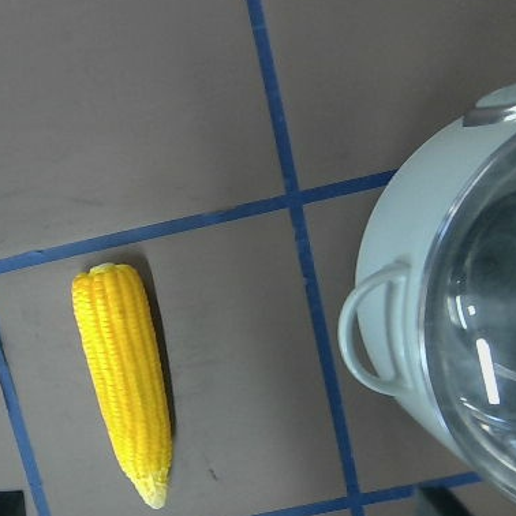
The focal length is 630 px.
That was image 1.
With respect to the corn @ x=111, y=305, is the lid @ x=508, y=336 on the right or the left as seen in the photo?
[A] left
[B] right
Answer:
[B]
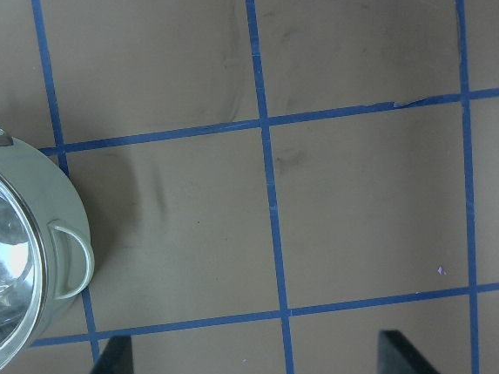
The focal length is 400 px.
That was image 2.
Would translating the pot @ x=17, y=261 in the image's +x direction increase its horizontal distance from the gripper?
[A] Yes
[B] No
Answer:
[B]
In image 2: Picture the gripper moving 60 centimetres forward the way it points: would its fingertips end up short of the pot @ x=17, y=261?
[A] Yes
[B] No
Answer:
[B]
